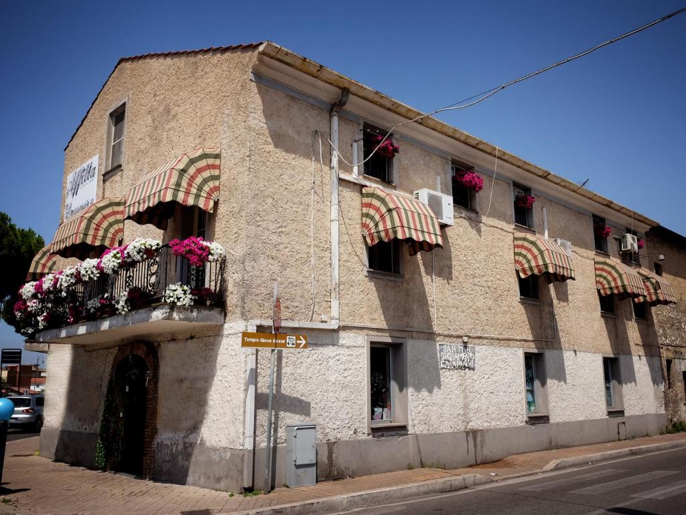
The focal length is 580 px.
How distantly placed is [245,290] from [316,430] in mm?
2860

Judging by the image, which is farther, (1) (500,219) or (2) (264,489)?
(1) (500,219)

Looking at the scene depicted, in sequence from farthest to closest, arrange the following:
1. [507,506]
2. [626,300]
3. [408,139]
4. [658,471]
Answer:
[626,300] > [408,139] > [658,471] > [507,506]

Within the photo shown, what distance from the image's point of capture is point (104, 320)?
37.6 feet

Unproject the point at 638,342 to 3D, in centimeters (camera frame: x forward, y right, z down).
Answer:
(2011, 1017, 291)

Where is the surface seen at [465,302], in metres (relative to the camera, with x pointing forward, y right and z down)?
(14.16, 2.96, 1.09)

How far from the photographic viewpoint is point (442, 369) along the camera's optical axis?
13172 mm

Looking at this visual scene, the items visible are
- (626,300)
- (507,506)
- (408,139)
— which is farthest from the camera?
(626,300)

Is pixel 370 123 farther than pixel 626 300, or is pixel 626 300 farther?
pixel 626 300

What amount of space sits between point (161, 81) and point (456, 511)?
11.0 metres

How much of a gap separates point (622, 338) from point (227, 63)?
15.2 m

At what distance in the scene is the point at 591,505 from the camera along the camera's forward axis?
323 inches

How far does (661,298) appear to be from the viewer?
20.2 metres

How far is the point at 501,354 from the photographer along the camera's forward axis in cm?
1470

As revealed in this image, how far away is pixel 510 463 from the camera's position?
13.4 m

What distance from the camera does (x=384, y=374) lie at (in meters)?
12.5

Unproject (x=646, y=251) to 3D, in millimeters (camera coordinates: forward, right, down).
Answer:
(22891, 11891, -223)

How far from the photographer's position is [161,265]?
11.3 metres

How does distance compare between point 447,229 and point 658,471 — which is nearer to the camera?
point 658,471

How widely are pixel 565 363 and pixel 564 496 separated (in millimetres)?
8073

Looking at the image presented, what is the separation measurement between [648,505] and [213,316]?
7313 mm

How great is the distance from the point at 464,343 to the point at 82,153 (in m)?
11.8

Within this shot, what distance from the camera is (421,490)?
10047 millimetres
